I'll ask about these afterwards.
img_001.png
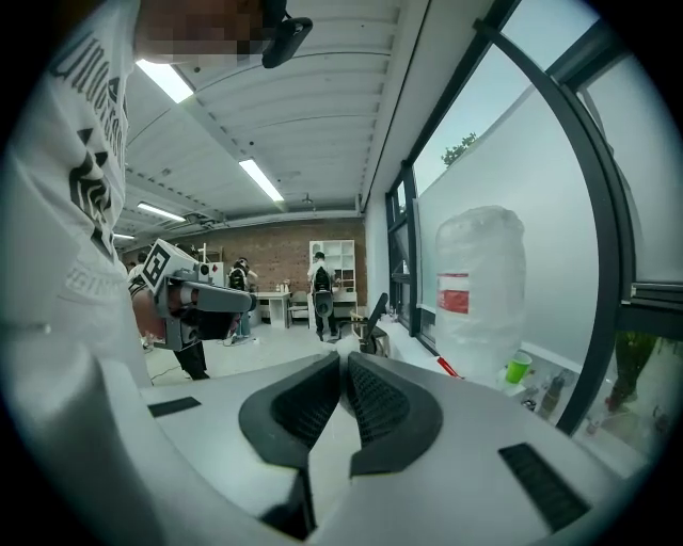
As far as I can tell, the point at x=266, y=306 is 3.50m from the camera.
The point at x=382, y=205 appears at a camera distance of 2.69m.
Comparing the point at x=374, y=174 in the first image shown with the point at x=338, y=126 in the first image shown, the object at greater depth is the point at x=374, y=174 in the first image shown.
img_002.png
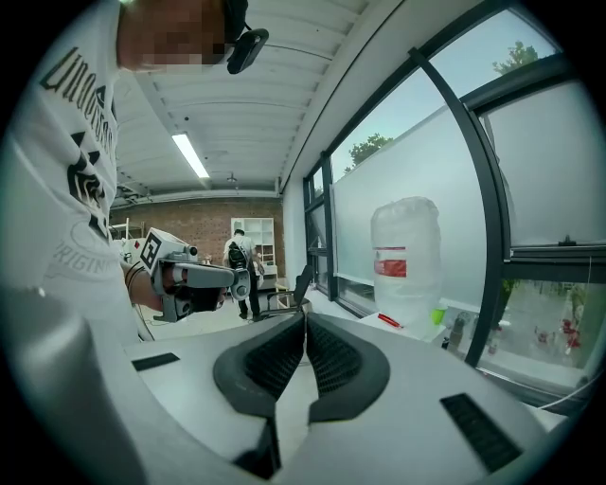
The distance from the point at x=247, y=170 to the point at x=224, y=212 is 1.18m.
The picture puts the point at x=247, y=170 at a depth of 2.72m.
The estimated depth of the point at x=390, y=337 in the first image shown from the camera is 1.83m.
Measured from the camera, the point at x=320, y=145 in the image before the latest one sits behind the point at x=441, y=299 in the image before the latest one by 1.35m.
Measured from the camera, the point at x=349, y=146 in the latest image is 1.46m away.
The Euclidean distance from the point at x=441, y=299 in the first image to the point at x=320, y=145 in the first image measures 2.31m.
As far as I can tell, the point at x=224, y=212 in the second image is 3.17m from the camera.
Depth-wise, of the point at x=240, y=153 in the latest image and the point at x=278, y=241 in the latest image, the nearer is the point at x=240, y=153 in the latest image.
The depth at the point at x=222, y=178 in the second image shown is 2.83m.
